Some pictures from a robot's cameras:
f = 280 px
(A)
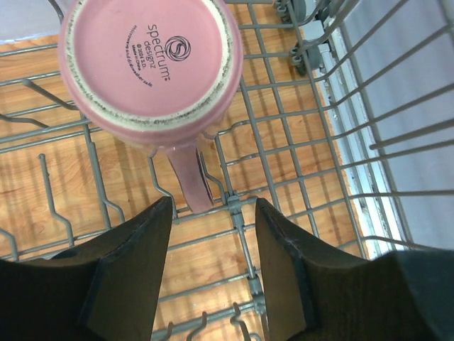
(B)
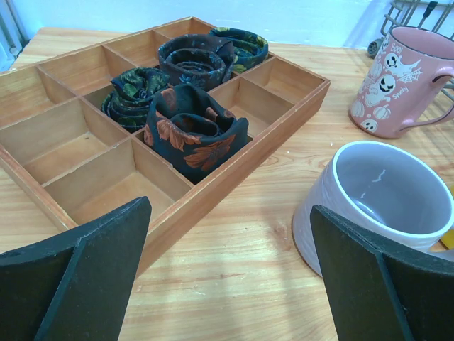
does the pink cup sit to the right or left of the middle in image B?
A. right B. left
A. right

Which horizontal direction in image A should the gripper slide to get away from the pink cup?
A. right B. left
A. right

